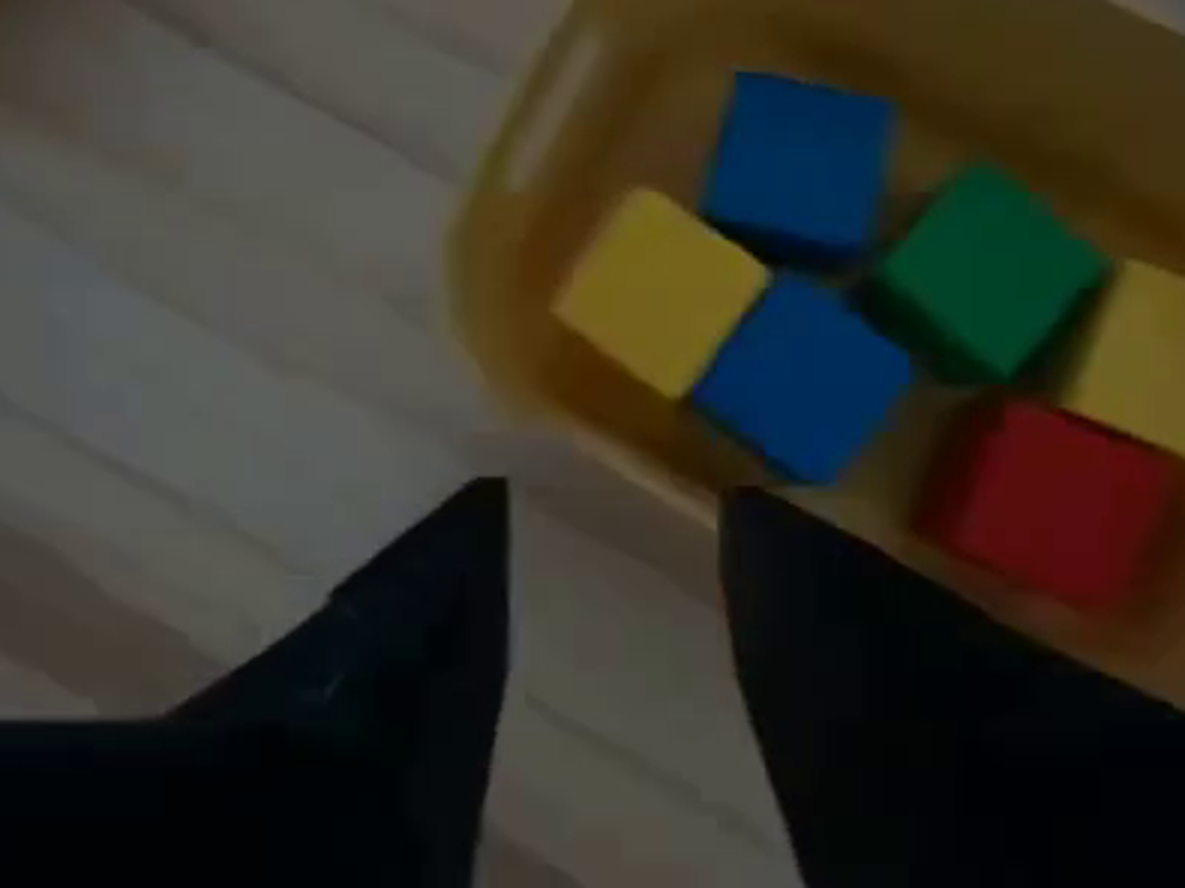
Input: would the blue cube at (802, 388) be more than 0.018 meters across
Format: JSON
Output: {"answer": true}
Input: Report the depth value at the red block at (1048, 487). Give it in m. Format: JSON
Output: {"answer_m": 0.174}
